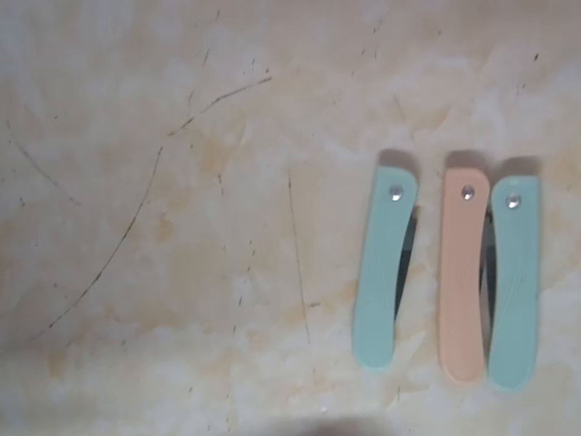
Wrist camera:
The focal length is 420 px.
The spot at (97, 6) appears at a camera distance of 26.6 centimetres.
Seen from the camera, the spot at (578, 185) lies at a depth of 17.7 centimetres.
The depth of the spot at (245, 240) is 23.9 centimetres.
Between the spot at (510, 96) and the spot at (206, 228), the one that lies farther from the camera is the spot at (206, 228).
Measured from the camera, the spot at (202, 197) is 24.7 centimetres away.
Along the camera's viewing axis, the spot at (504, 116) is 18.9 centimetres out.
